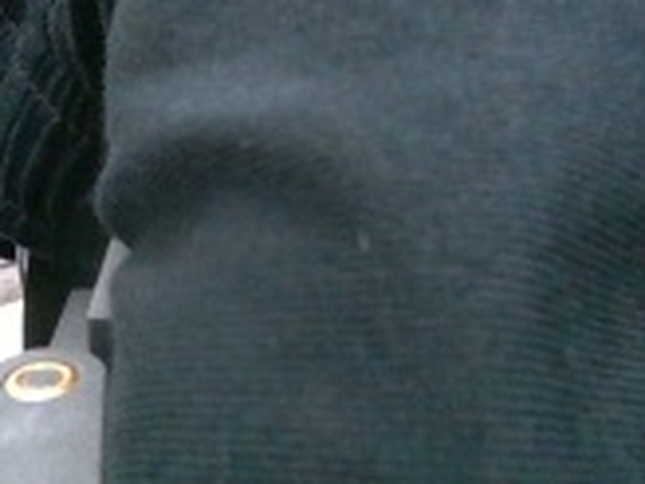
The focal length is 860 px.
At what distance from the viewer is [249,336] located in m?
0.06

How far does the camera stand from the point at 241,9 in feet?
0.22

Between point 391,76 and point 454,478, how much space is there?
0.092 feet

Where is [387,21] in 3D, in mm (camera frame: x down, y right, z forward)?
(-17, 5, 64)

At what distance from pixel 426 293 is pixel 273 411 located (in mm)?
13

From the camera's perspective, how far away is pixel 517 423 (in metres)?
0.06

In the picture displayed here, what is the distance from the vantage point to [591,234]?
0.06 meters

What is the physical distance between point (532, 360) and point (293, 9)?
3.2cm

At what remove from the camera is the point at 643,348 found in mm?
66

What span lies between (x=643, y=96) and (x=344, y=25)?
0.87 inches

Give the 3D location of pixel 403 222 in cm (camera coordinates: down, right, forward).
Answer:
(-0.1, 0.5, 5.9)

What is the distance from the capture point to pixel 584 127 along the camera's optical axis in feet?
0.20

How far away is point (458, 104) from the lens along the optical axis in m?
0.06

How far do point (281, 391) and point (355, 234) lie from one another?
0.48 inches

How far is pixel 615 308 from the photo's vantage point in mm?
64

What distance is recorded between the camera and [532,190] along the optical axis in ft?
0.20

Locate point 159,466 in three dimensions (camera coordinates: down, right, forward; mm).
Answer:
(16, -12, 62)
